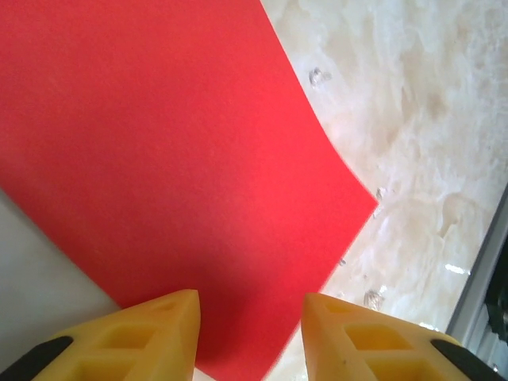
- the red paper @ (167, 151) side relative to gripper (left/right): left
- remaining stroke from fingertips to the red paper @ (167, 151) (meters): 0.013
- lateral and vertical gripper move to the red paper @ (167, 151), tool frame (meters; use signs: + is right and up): -0.023, 0.045
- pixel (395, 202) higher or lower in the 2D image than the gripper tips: higher
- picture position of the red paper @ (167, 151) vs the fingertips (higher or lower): higher
